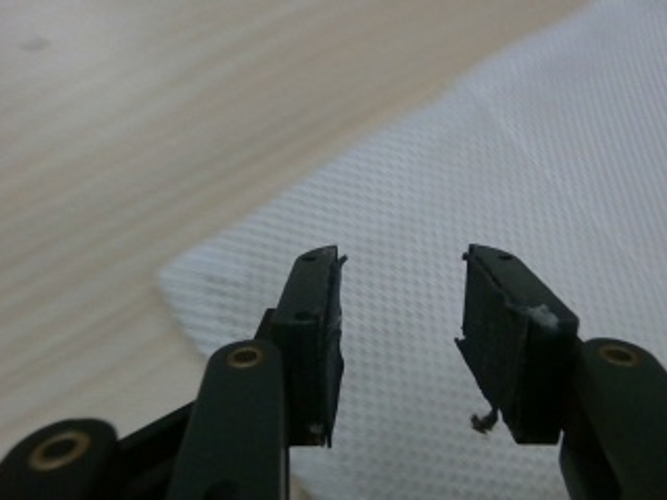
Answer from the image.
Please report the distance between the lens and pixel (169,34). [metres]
0.224 metres

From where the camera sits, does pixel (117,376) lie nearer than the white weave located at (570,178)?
yes

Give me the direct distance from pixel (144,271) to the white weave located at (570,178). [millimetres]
188 millimetres

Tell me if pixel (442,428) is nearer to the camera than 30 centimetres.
yes

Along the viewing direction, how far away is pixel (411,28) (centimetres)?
23.0 centimetres

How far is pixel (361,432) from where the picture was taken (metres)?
0.160 metres

